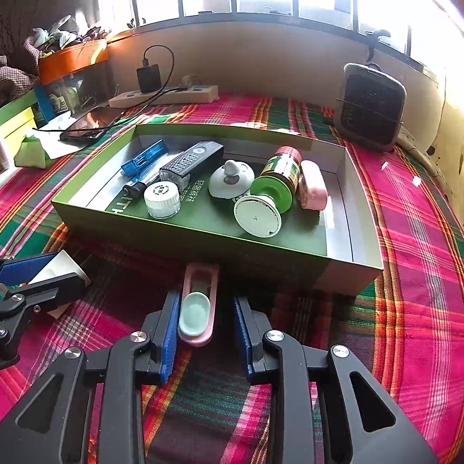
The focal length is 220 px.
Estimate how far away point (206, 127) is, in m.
0.215
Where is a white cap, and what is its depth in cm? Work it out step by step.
Pixel: (162, 195)
Edge pixels: (145, 203), (179, 196)
Span in pixels = √((179 - 145)² + (203 - 196)²) = 35 px
True span ≈ 2.6 cm
Depth = focal length × true span / span in pixels = 220 × 2.6 / 35 = 16.3 cm
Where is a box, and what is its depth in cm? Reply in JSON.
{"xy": [328, 250], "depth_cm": 14.5}
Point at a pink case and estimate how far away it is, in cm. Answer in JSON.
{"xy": [312, 193], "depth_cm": 15.5}
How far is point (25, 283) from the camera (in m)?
0.123
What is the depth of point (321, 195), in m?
0.153
